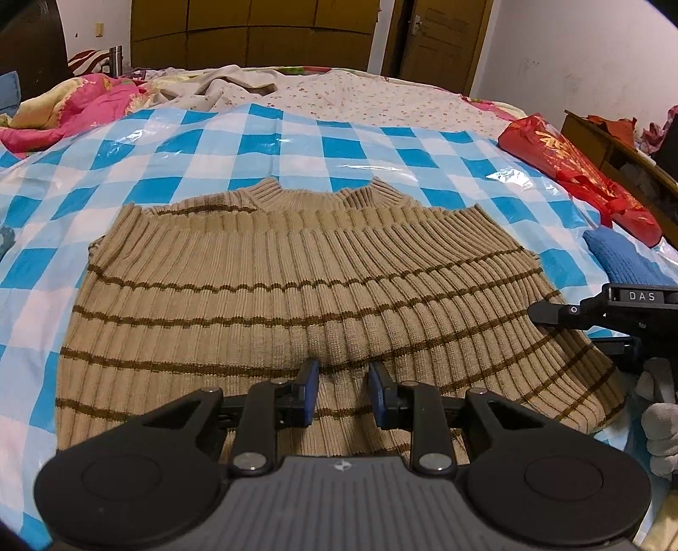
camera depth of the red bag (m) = 0.457
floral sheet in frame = 1
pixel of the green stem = not in view
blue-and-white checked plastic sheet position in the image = column 212, row 144
